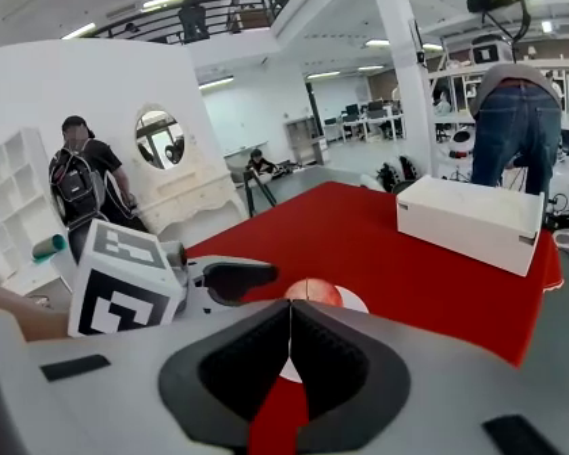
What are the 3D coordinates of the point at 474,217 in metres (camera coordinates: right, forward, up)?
(0.279, 0.233, 0.008)

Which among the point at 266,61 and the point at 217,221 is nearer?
the point at 217,221

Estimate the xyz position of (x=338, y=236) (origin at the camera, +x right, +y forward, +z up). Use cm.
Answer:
(12.1, 45.5, -2.1)

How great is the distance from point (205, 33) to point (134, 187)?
10.688ft

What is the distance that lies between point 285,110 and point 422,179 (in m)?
4.853

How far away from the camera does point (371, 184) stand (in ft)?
5.376

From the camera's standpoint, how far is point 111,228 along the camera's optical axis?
14.3cm

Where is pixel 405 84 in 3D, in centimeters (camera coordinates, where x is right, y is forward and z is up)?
(117.0, 149.9, 136.0)

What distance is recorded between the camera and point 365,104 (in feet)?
16.975

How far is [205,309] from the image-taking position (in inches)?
6.34

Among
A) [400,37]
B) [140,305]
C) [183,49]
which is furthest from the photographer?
[183,49]

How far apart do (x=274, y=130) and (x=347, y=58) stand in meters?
2.968

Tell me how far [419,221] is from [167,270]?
15.03 inches

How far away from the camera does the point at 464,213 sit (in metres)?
0.249

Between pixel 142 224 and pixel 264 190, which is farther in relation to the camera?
pixel 264 190

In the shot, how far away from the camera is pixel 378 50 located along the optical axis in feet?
13.356

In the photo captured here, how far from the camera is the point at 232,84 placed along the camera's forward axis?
3898 mm

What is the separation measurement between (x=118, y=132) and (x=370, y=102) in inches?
245.62

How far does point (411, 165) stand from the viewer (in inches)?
70.85

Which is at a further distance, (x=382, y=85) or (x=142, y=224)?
(x=382, y=85)

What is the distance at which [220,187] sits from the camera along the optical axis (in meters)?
1.660

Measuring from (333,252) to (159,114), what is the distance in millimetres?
2055

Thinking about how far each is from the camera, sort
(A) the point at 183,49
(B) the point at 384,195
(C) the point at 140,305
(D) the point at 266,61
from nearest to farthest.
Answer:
(C) the point at 140,305
(B) the point at 384,195
(A) the point at 183,49
(D) the point at 266,61
